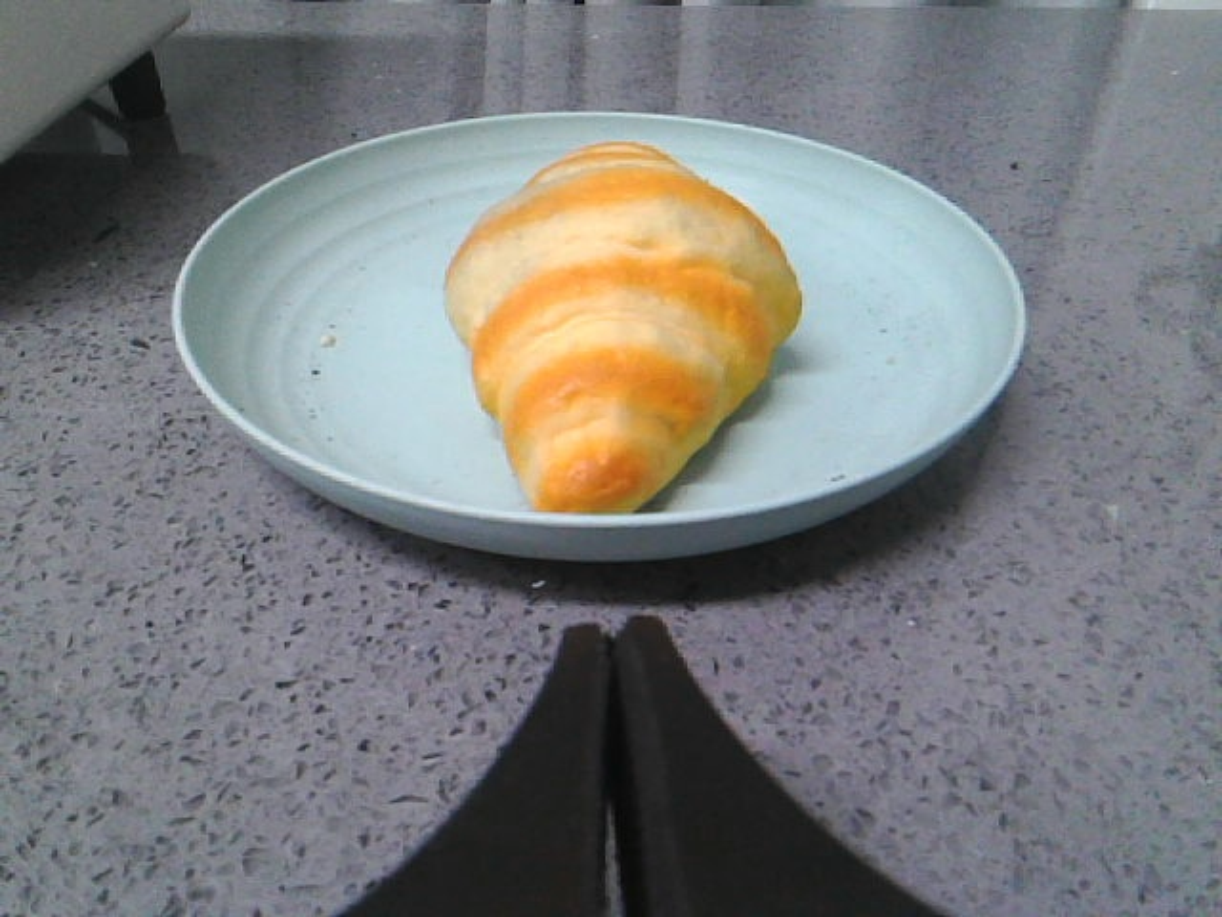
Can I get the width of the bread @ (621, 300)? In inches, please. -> About 3.0in, judging by the image.
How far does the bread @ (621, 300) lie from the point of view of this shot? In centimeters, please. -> Roughly 19.5cm from the viewpoint.
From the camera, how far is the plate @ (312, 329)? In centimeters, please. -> 25.1cm.
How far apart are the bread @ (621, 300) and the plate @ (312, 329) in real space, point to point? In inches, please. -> Somewhere around 3.9in.
